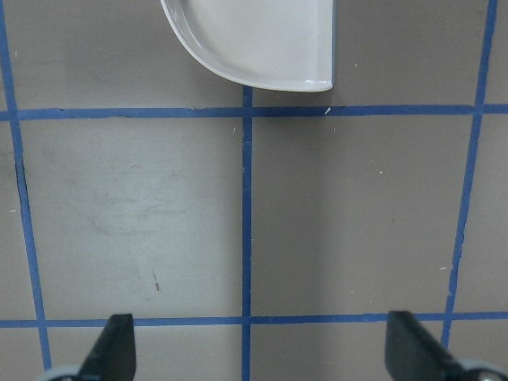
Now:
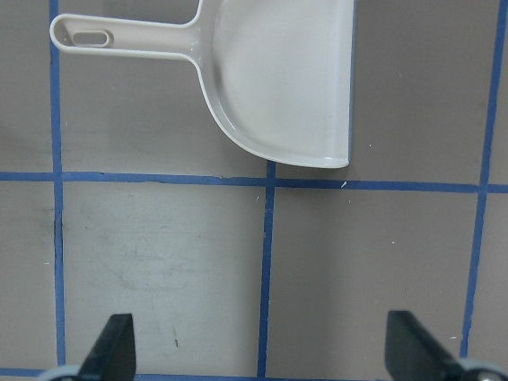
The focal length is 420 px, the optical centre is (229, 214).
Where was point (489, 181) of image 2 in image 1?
[485, 101]
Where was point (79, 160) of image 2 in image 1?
[35, 96]
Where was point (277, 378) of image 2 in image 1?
[263, 317]
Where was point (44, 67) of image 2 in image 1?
out of view
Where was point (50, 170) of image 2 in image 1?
[4, 108]
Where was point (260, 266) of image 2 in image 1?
[241, 203]
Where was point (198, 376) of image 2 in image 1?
[182, 318]
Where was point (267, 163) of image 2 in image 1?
[243, 90]
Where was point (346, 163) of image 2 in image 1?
[330, 85]
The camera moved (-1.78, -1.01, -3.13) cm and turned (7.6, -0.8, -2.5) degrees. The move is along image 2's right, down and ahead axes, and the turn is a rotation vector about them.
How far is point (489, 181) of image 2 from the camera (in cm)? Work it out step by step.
In image 1: (485, 101)
Lens distortion: small
Corrected for the turn = (485, 101) rotated by (-7.6, 0.8, 2.5) degrees = (490, 169)
Shift in y = 169 - 181 = -12 px
Pixels from centre = 169 - 214 = -45 px
Depth = (focal length * move down - pixels from centre * move ahead) / shift = (420 * (-1.01) - (-45) * (-3.13)) / (-12) = (-424.2 - 140.85) / (-12) = -565.05 / (-12) = 47.1 cm
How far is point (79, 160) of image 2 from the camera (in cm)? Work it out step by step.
In image 1: (35, 96)
Lens distortion: small
Corrected for the turn = (35, 96) rotated by (-7.6, 0.8, 2.5) degrees = (51, 147)
Shift in x = 51 - 79 = -28 px
Pixels from centre = 51 - 229 = -178 px
Depth = (focal length * move right - pixels from centre * move ahead) / shift = (420 * (-1.78) - (-178) * (-3.13)) / (-28) = (-747.6 - 557.14) / (-28) = -1304.74 / (-28) = 46.6 cm
